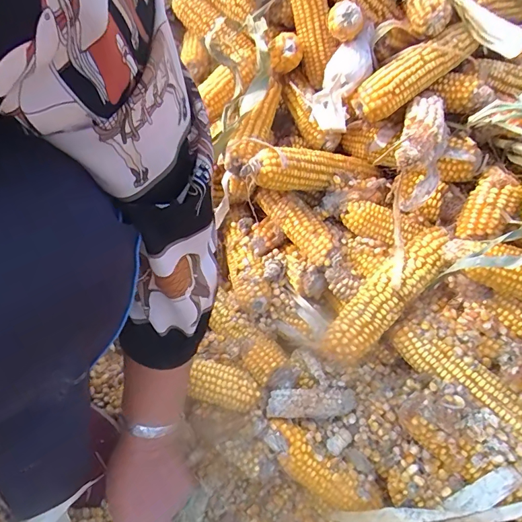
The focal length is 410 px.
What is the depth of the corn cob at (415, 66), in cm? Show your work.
Edge pixels: (356, 111), (467, 29)
Actual size: about 15.7 cm
Size in pixels = sqrt((467 - 356)^2 + (111 - 29)^2) = 138 px
Distance = focal length * actual size / size in pixels = 410 * 15.7 / 138 = 46.6 cm
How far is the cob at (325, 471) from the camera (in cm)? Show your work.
Edge pixels: (269, 420), (382, 507)
Actual size: about 15.0 cm
Size in pixels = sqrt((382 - 269)^2 + (507 - 420)^2) = 143 px
Distance = focal length * actual size / size in pixels = 410 * 15.0 / 143 = 43.0 cm
